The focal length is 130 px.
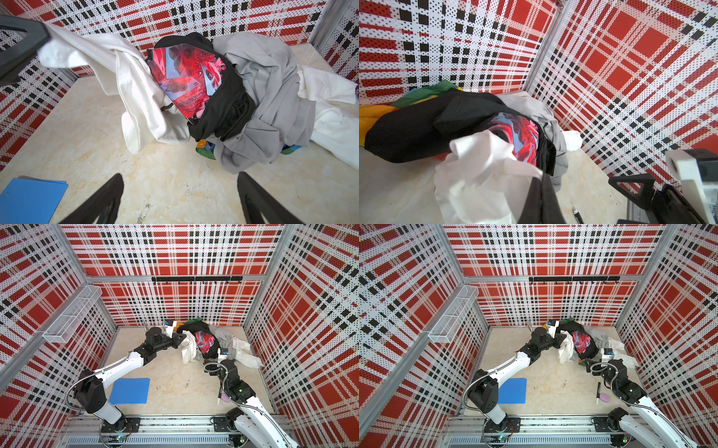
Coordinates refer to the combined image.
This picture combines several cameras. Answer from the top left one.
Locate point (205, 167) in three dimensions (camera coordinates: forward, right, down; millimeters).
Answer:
(301, 57, 131)

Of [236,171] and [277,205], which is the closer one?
[277,205]

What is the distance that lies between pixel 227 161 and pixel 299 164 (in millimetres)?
157

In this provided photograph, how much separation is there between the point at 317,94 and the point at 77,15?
83.9 centimetres

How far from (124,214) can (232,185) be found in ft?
0.827

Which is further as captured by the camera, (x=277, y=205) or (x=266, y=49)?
(x=266, y=49)

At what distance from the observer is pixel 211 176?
288mm

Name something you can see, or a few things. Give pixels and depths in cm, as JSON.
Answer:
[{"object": "cloth", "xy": [124, 77], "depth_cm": 18.4}]

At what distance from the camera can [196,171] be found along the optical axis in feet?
0.990

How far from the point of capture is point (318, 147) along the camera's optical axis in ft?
0.877

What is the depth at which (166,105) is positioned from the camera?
0.237 meters

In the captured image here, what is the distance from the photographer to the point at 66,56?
148 mm

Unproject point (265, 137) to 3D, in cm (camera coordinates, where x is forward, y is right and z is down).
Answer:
(22.0, 14.7, 4.6)

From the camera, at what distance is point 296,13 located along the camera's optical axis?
424 millimetres

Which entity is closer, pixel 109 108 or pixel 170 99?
pixel 170 99

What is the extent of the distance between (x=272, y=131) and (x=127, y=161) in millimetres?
359

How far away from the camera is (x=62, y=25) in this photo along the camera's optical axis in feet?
1.821

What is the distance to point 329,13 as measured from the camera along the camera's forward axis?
15.68 inches
